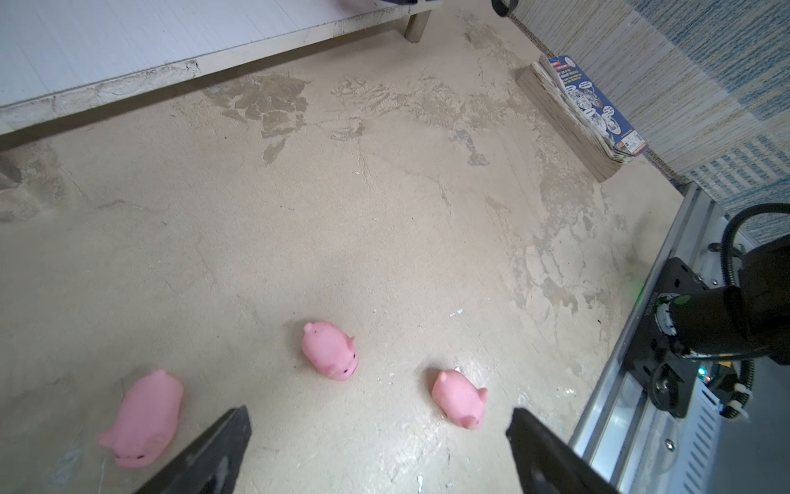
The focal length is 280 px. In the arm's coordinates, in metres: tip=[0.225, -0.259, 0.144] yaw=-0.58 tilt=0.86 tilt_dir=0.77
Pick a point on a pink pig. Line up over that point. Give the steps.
Pink pig: at (327, 347)
Going straight down, the gripper lands at: (336, 375)
Offset right in the image ~ -0.008 m
Offset up in the image ~ 0.018 m
Image right, in the arm's axes = (cos(yaw), sin(yaw)) = (cos(-0.58), sin(-0.58)) = (0.836, -0.548)
Image up, in the arm's axes = (-sin(yaw), cos(yaw)) = (0.548, 0.836)
Move = offset right * image right + offset up * image up = -0.008 * (0.836, -0.548) + 0.018 * (0.548, 0.836) = (0.003, 0.019) m
Target = tip + move = (0.225, -0.259) + (0.003, 0.019) = (0.228, -0.240) m
Distance to move = sqrt(0.003**2 + 0.019**2) = 0.019 m
Lined up before moving (within 0.02 m)? 0.019 < 0.02, so yes
